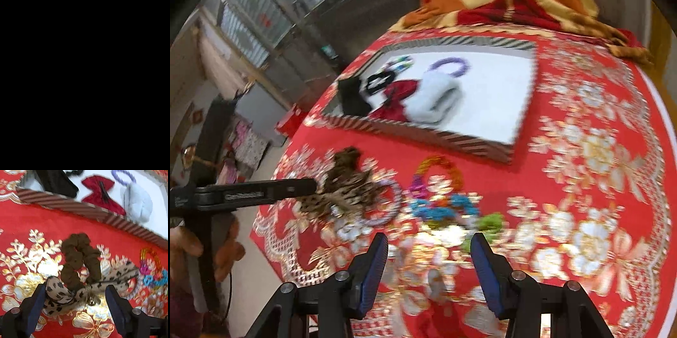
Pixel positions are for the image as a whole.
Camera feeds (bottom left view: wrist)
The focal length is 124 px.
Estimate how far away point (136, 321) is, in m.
0.065
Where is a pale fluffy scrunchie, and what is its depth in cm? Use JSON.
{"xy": [137, 204], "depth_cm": 18.2}
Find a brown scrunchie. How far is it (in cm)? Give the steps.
Position in the image: (78, 261)
Edge pixels: (66, 262), (99, 261)
Apparent size = sqrt((99 - 66)^2 + (262 - 261)^2) = 33 px
True size ≈ 4.4 cm
Distance from the camera = focal length * true size / apparent size = 124 * 4.4 / 33 = 16.5 cm
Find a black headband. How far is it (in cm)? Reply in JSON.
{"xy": [55, 176], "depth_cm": 16.2}
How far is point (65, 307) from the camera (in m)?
0.145
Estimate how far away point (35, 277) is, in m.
0.164
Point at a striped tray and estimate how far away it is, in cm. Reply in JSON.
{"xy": [56, 201], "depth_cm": 16.9}
